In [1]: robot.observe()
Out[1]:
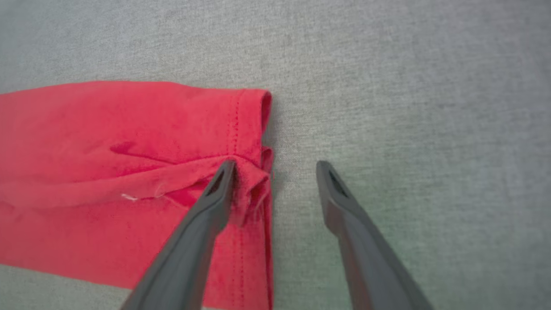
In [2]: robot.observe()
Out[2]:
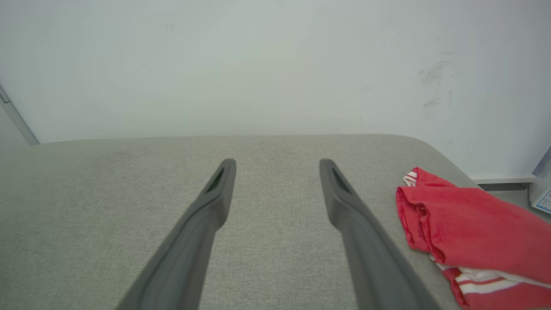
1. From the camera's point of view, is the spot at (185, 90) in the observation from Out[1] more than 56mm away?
Yes
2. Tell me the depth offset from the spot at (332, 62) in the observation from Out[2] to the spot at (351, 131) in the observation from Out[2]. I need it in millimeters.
103mm.
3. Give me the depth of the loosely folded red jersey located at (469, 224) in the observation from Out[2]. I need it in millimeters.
Maybe 237mm.
